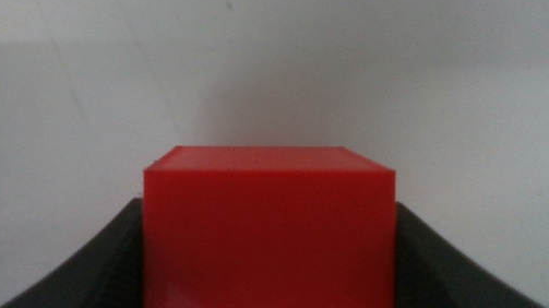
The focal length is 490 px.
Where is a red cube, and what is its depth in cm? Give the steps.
Position in the image: (270, 216)
Edge pixels: (143, 227), (394, 227)
Size in the image = 394 - 143 = 251 px
Real size ≈ 5.2 cm
Distance = focal length × real size / size in the image = 490 × 5.2 / 251 = 10.2 cm
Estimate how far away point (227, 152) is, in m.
0.139
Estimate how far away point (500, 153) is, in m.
0.158
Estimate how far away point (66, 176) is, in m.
0.150
